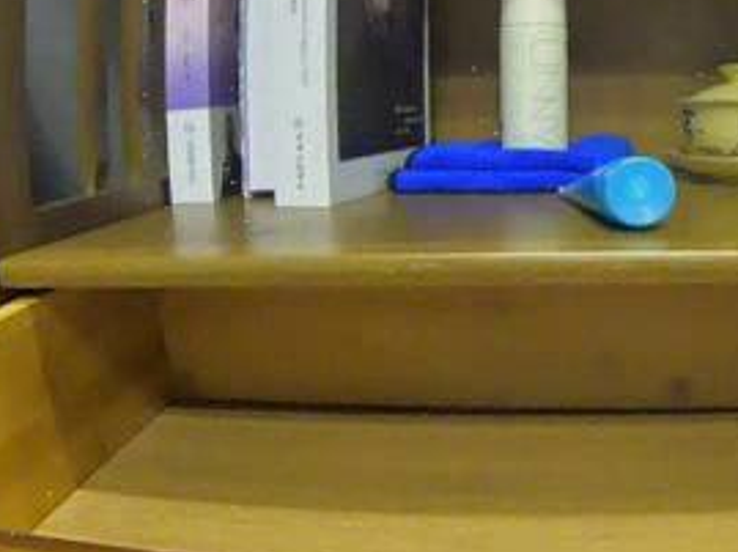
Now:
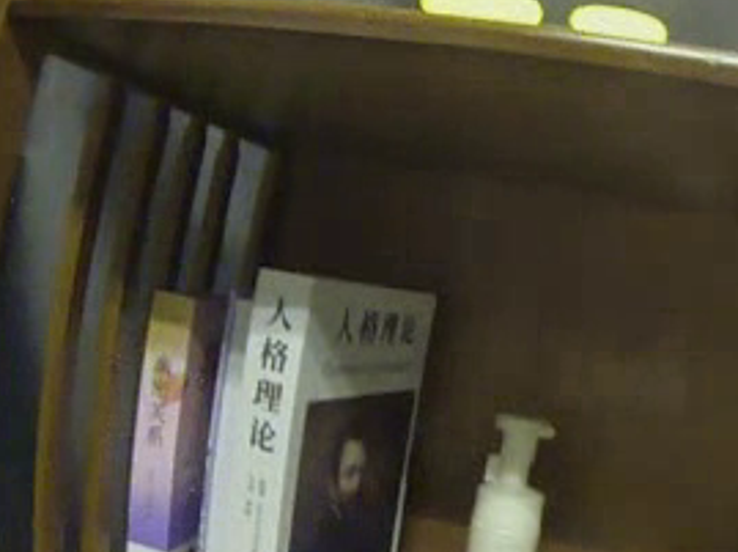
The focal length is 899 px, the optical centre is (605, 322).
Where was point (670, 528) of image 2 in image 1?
[686, 52]
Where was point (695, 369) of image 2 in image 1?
out of view
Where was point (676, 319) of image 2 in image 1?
out of view
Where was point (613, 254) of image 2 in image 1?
out of view
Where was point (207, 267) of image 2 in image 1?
out of view
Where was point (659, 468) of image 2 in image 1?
out of view
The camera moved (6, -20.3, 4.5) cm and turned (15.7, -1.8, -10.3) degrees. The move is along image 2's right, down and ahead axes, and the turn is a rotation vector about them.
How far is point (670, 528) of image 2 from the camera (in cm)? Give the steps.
Same point in image 1: (686, 52)
Lens distortion: too large to triangulate
Depth ≈ 63.4 cm
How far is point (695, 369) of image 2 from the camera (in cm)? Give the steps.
Same point in image 1: out of view, so can't triangulate
Depth ≈ 63.5 cm
